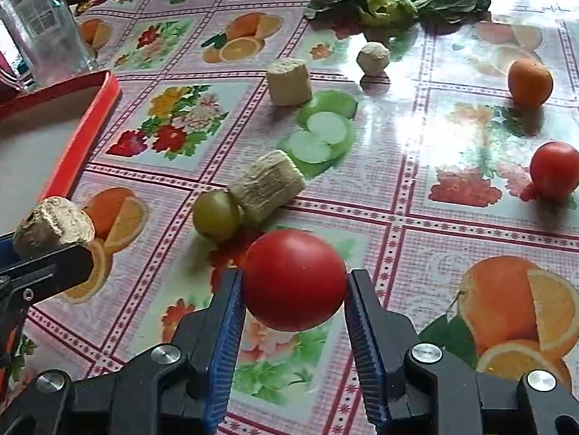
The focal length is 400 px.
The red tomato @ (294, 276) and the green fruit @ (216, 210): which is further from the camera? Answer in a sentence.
It would be the green fruit.
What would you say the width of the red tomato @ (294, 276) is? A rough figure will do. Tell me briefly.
3 centimeters wide.
